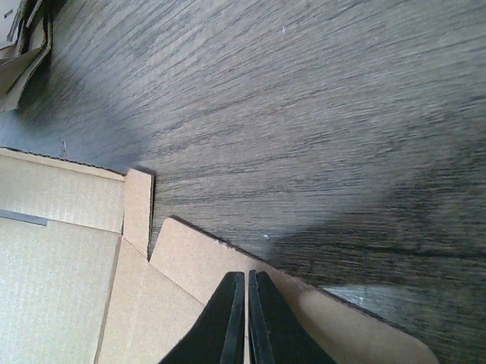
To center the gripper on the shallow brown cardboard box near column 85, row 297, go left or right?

Confirmed: left.

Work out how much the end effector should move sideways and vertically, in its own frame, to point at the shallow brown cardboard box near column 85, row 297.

Go 9.0 centimeters left and 5.7 centimeters down.

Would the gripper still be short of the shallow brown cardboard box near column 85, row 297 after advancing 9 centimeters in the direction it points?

No.

